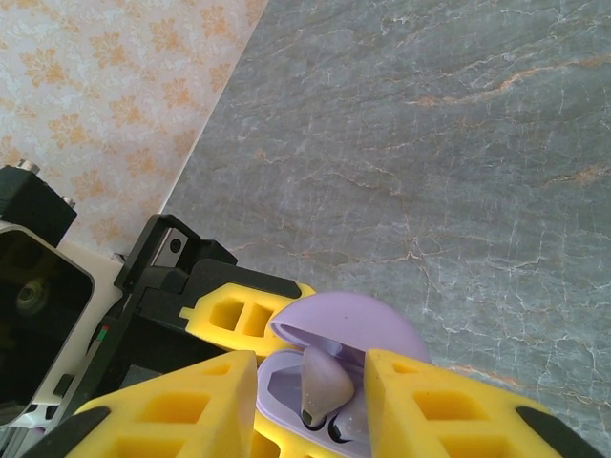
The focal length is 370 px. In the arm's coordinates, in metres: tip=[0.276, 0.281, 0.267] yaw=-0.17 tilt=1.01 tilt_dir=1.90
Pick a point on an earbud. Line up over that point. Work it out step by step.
Earbud: at (326, 385)
Going straight down, the gripper lands at: (327, 366)
Error right in the image ≈ 0.000 m
Error up in the image ≈ -0.004 m
Image right, in the arm's axes = (cos(yaw), sin(yaw)) = (cos(-0.17), sin(-0.17)) = (0.986, -0.169)
Image up, in the arm's axes = (-sin(yaw), cos(yaw)) = (0.169, 0.986)
Move = error right · image right + error up · image up = 0.000 · (0.986, -0.169) + (-0.004) · (0.169, 0.986) = (-0.001, -0.004) m
Goal = tip + move = (0.276, 0.281) + (-0.001, -0.004) = (0.275, 0.277) m
Distance to move = √((-0.001)² + (-0.004)²) = 0.004 m
Already lined up (within 0.02 m)? 0.004 < 0.02, so yes
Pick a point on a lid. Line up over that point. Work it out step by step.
Lid: at (355, 322)
Going straight down, the gripper lands at: (327, 366)
Error right in the image ≈ 0.010 m
Error up in the image ≈ 0.011 m
Image right, in the arm's axes = (cos(yaw), sin(yaw)) = (cos(-0.17), sin(-0.17)) = (0.986, -0.169)
Image up, in the arm's axes = (-sin(yaw), cos(yaw)) = (0.169, 0.986)
Move = error right · image right + error up · image up = 0.010 · (0.986, -0.169) + 0.011 · (0.169, 0.986) = (0.012, 0.009) m
Goal = tip + move = (0.276, 0.281) + (0.012, 0.009) = (0.288, 0.290) m
Distance to move = √(0.012² + 0.009²) = 0.015 m
Already lined up (within 0.02 m)? 0.015 < 0.02, so yes
